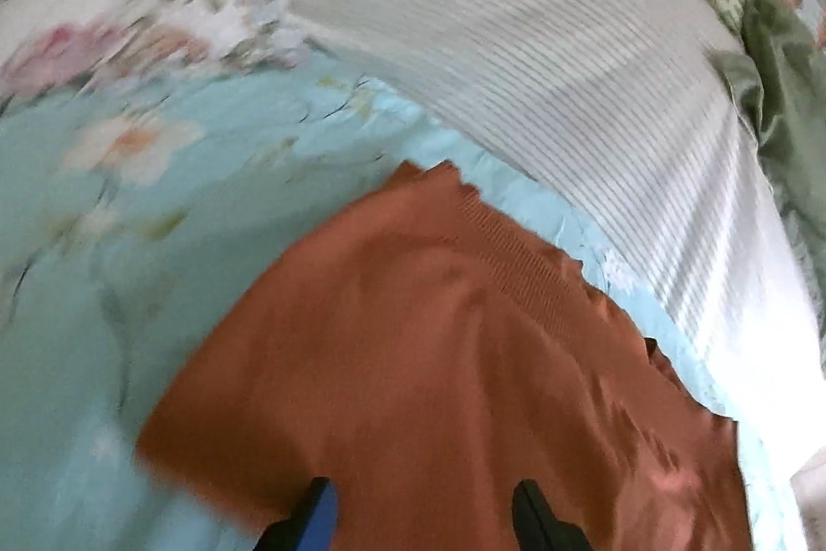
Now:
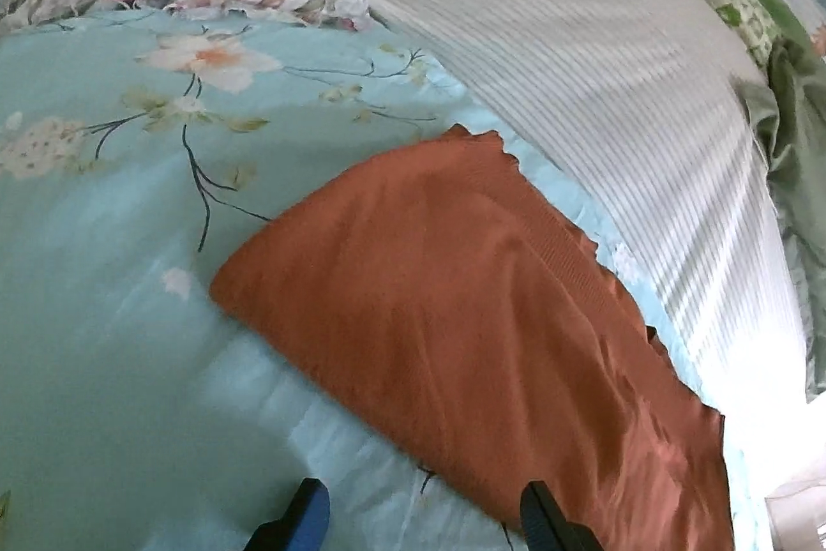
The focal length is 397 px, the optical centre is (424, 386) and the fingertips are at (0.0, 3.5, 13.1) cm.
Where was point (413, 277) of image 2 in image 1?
[361, 373]
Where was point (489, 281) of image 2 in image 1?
[450, 354]
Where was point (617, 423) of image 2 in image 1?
[610, 482]
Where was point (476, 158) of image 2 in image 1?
[428, 200]
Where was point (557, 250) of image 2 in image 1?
[533, 285]
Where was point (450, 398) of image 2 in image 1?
[404, 518]
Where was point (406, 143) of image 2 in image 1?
[347, 200]
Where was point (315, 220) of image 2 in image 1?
[246, 329]
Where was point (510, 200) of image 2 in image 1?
[472, 241]
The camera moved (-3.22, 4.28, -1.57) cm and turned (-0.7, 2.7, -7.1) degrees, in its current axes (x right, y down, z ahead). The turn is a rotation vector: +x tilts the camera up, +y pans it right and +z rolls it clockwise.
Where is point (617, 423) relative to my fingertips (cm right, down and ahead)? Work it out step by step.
Match in image 1: (610, 482)
Lens distortion: too large to triangulate
Depth ≈ 22.3 cm
Right of the camera ≈ 11.9 cm
Down from the camera ≈ 2.3 cm
Offset = (right, down, depth) − fingertips = (11.9, 2.3, 22.3) − (0.0, 3.5, 13.1) = (11.9, -1.2, 9.2) cm
Between the fingers? no
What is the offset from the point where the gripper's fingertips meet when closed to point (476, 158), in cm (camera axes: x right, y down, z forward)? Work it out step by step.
Match in image 1: (428, 200)
Lens distortion: too large to triangulate
Depth ≈ 26.8 cm
Right of the camera ≈ 4.0 cm
Down from the camera ≈ -17.7 cm
Offset = (right, down, depth) − fingertips = (4.0, -17.7, 26.8) − (0.0, 3.5, 13.1) = (4.0, -21.2, 13.7) cm
Between the fingers? no
